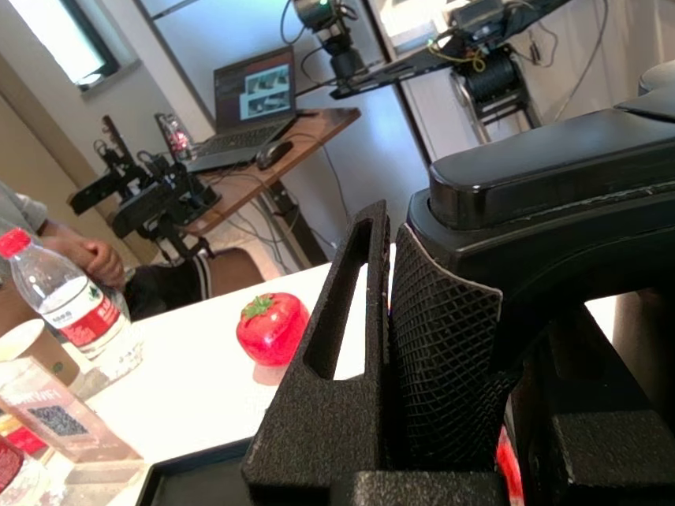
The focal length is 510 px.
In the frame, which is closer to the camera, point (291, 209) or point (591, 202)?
point (591, 202)

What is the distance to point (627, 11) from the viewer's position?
121.2 cm

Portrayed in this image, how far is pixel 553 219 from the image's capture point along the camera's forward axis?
0.217ft

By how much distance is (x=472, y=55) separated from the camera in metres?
1.24

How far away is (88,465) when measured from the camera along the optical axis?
55.3cm

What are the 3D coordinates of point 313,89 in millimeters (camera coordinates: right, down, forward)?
(-64, -461, 1461)

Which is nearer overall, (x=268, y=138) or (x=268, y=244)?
(x=268, y=138)

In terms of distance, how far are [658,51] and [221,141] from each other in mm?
1170

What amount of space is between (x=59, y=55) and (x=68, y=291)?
10.898 ft

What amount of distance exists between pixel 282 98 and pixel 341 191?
547mm

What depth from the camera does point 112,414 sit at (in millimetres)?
618

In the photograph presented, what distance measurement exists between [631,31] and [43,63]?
3.07 metres

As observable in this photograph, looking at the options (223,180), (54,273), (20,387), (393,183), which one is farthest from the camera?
(393,183)

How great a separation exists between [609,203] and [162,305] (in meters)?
1.38

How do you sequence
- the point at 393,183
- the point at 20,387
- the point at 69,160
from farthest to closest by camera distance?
the point at 69,160 → the point at 393,183 → the point at 20,387

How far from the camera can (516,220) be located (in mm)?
69

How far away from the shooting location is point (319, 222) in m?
1.97

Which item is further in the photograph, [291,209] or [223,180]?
[291,209]

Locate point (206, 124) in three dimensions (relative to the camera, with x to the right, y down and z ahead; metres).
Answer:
(-0.446, -0.445, 1.841)

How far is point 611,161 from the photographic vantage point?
0.07 metres

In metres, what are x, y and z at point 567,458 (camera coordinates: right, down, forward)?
(0.031, 0.028, 0.067)

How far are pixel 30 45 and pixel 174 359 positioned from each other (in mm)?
3087

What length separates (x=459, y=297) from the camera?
0.07 m
